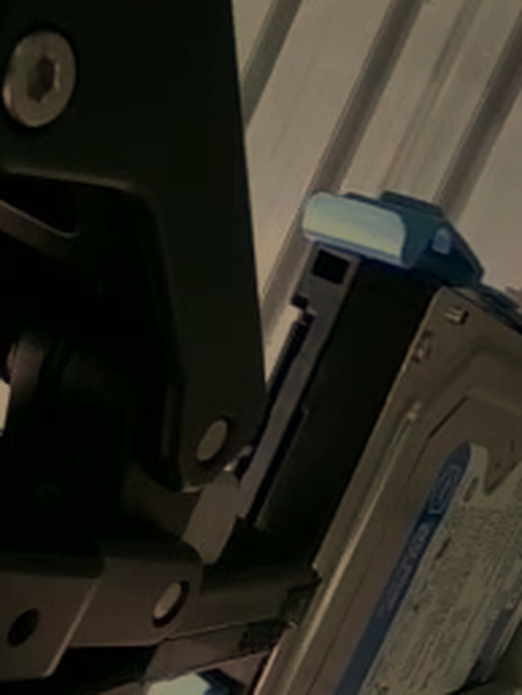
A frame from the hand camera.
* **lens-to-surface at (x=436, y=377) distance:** 16.7 centimetres
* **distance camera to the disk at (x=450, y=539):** 20.2 centimetres
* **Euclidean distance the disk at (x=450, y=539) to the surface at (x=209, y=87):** 12.9 centimetres
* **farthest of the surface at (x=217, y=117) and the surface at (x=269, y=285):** the surface at (x=269, y=285)
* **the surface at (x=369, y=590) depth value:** 17.8 centimetres
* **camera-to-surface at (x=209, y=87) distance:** 9.4 centimetres
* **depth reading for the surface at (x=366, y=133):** 34.1 centimetres
